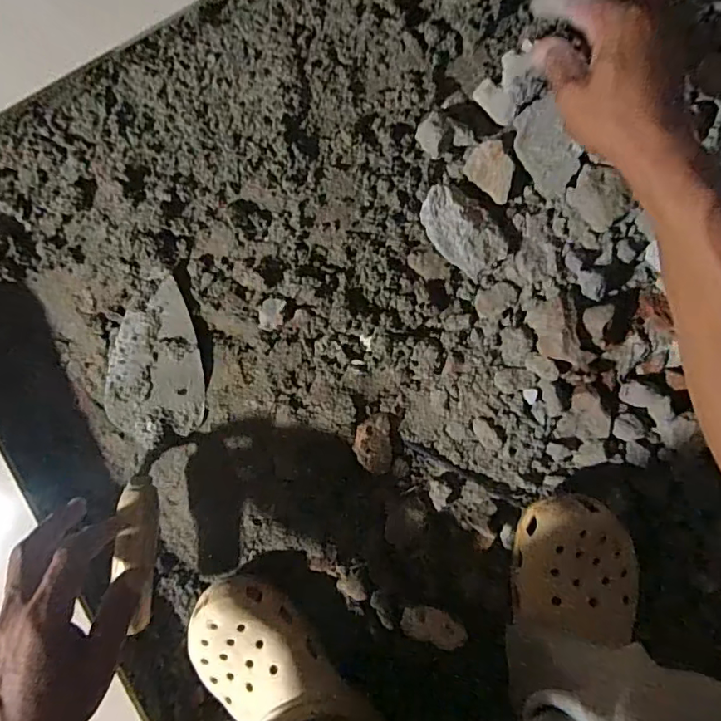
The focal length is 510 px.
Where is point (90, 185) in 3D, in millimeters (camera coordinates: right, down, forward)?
(-245, -158, 465)

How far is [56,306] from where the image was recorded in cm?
48.9

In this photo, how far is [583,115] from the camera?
340 mm

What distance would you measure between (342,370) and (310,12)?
11.94 inches

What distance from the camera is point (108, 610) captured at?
37.6 centimetres

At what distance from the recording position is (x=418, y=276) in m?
0.459

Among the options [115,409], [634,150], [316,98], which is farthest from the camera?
[115,409]

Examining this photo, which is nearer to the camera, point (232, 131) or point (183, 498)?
point (232, 131)

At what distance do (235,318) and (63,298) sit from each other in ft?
0.556

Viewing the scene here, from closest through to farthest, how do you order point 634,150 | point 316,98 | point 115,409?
point 634,150, point 316,98, point 115,409

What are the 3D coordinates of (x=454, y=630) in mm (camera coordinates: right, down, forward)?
(89, 254, 482)

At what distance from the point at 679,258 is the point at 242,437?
38.1 cm

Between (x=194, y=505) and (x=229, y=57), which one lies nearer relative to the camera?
(x=229, y=57)

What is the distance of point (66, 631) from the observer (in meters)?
0.351

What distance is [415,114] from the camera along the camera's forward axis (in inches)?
17.10

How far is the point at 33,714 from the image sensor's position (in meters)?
0.324

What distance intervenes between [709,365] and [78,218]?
51.5 centimetres

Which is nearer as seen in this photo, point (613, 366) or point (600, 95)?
point (600, 95)

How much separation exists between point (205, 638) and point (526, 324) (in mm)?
403

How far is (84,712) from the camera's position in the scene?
13.64 inches

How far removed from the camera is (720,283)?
0.297 m

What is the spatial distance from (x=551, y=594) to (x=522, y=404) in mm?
164

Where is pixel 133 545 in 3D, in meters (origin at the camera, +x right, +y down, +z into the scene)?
(-0.185, 0.151, 0.419)
